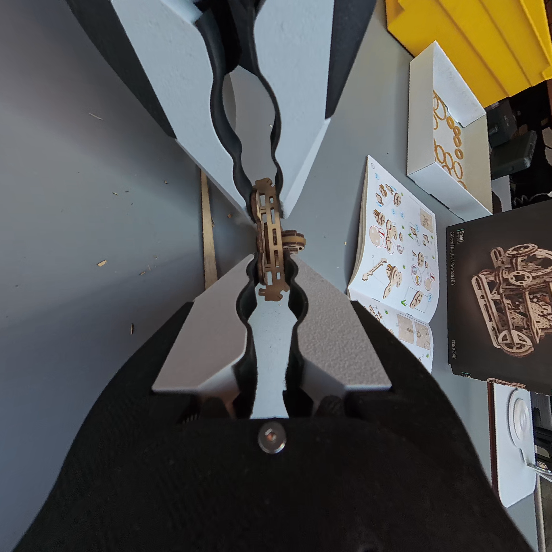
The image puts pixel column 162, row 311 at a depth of 13.2 cm.
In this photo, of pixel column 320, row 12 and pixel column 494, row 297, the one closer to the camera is pixel column 320, row 12.
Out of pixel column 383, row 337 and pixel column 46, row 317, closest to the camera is pixel column 383, row 337.
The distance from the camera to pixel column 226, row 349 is 7.5 cm.
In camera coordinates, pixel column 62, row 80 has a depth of 11.9 cm.
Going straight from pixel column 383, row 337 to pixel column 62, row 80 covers 19.5 cm.
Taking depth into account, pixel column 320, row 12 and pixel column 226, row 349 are 10.7 cm apart.
